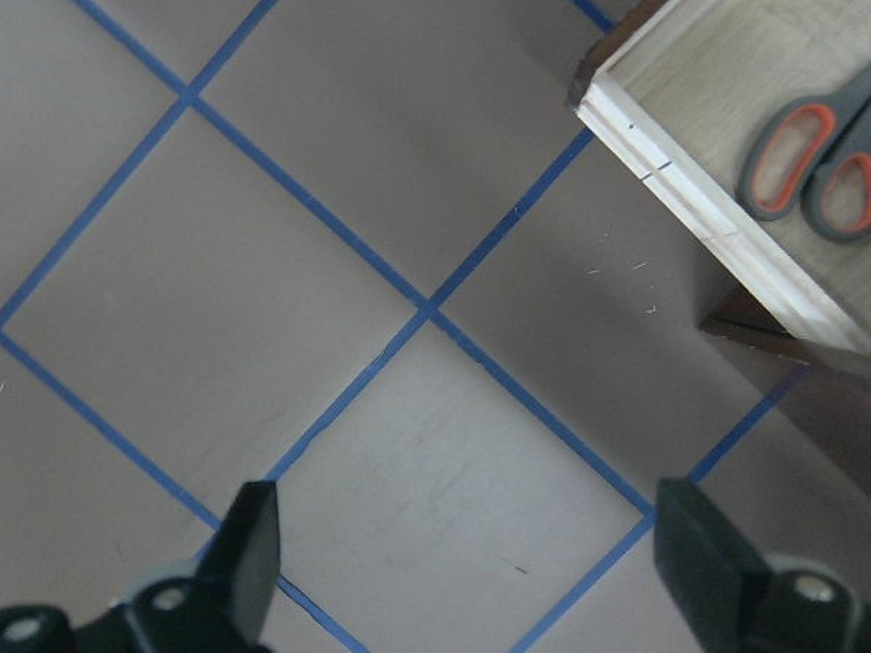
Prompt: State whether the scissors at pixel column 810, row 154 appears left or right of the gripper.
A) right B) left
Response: A)

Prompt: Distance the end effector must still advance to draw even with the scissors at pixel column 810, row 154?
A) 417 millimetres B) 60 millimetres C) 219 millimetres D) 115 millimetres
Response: C)

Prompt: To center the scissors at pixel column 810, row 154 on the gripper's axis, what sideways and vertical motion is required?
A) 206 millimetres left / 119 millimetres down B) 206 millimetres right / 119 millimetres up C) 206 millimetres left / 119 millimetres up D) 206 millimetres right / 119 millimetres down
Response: B)

